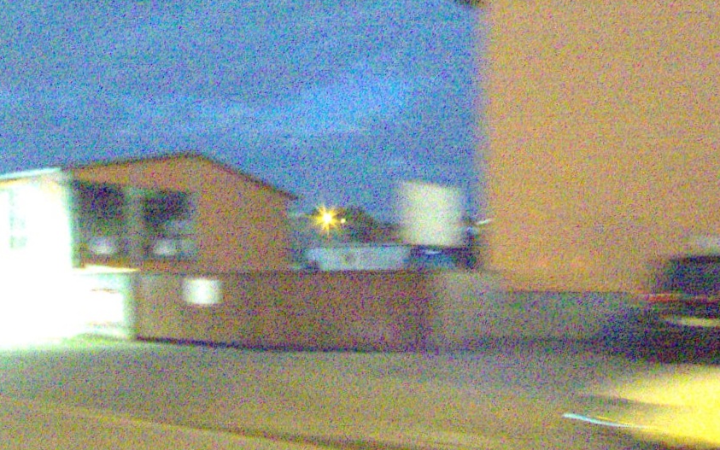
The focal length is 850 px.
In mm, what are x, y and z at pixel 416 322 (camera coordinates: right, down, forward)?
(1004, 1786, 16516)

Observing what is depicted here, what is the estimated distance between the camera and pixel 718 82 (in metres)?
17.8

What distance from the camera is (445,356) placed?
49.0 ft

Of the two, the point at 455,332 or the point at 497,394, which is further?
the point at 455,332

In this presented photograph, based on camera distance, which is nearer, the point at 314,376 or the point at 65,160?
the point at 314,376

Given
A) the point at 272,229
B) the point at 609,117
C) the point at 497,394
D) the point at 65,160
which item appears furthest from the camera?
the point at 272,229

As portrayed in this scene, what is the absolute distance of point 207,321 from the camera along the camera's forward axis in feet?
60.8

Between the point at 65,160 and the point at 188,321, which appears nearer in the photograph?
the point at 188,321

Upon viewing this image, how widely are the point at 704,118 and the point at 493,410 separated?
1058 cm

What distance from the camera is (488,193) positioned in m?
19.8

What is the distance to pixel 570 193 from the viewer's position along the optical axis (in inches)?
748

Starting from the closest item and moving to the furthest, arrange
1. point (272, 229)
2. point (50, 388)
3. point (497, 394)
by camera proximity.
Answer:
point (497, 394) → point (50, 388) → point (272, 229)

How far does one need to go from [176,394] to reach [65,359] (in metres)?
4.54

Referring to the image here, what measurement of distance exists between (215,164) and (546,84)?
11100mm

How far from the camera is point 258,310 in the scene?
58.3 feet

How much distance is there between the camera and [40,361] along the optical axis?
14.2 metres

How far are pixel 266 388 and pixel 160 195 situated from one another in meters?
17.0

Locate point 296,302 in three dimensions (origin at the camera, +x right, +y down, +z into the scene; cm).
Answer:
(-130, 154, 1740)

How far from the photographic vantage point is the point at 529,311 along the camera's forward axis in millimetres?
19341

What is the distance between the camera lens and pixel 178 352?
1665cm

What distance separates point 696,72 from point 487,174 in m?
4.32

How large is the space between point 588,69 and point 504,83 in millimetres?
1738

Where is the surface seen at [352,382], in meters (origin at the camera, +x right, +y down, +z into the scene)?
(-0.12, 2.01, 11.34)
